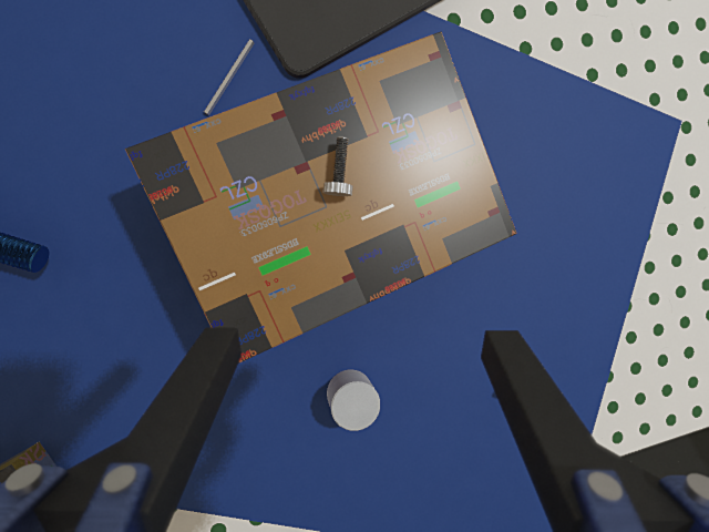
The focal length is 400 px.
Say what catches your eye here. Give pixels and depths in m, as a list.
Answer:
- cylinder (352, 400): 0.248 m
- bolt (339, 172): 0.194 m
- box (304, 236): 0.202 m

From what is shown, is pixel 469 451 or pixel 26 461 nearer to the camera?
pixel 26 461

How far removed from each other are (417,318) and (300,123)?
0.15m

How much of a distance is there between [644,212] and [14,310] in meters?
0.43

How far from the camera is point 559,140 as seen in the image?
292mm

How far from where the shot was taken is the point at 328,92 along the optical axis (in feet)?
0.66

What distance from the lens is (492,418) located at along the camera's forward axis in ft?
0.96

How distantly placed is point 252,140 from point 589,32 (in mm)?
269

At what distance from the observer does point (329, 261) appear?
0.671 feet

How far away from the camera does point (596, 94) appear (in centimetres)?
29.5

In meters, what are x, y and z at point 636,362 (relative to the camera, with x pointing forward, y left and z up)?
(0.316, -0.223, -0.077)

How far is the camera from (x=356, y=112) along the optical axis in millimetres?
203

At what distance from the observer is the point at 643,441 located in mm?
321

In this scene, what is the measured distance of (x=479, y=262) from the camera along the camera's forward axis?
11.25 inches

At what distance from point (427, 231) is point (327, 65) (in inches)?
5.27

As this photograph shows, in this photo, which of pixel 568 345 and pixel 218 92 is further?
pixel 568 345

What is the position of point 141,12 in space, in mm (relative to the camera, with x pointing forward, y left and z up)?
(240, 128, 152)
